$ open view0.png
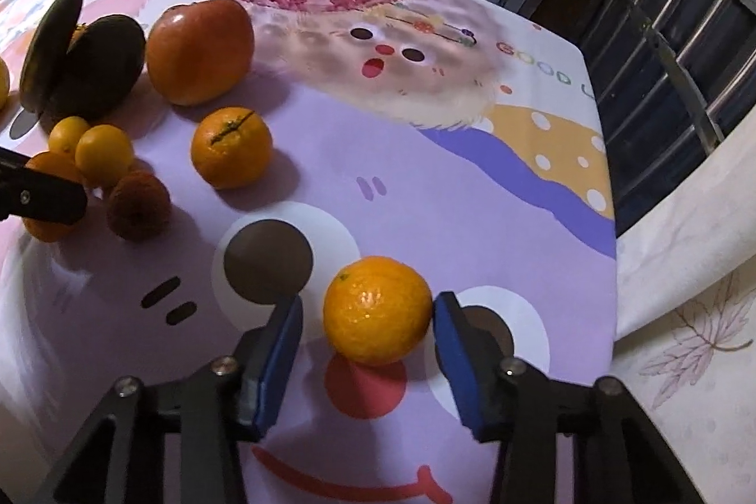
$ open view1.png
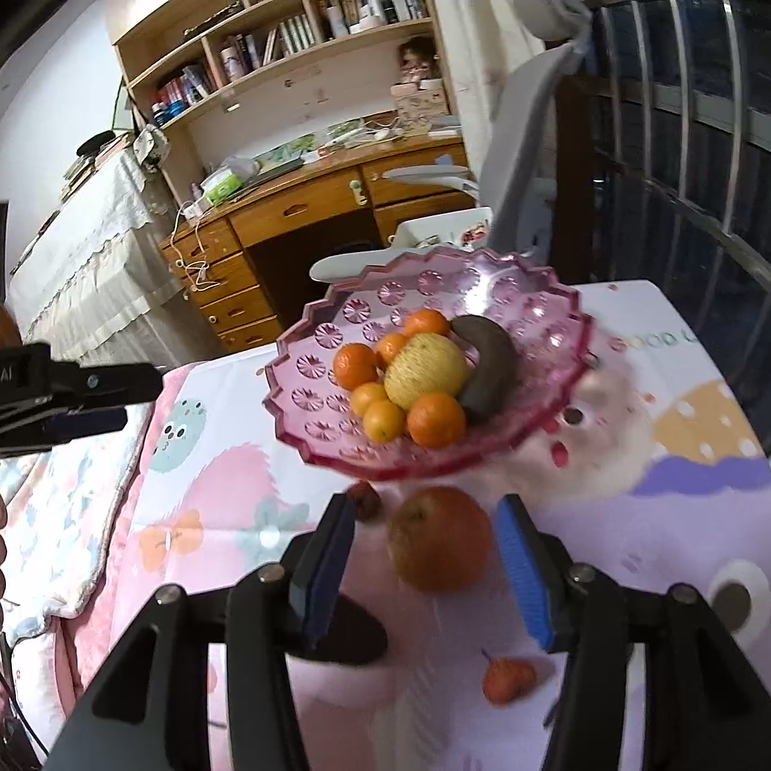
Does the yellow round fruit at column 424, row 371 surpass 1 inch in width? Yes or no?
Yes
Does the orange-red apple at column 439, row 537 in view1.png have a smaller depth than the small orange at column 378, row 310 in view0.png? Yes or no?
No
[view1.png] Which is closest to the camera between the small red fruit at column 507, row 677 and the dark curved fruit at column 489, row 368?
The small red fruit
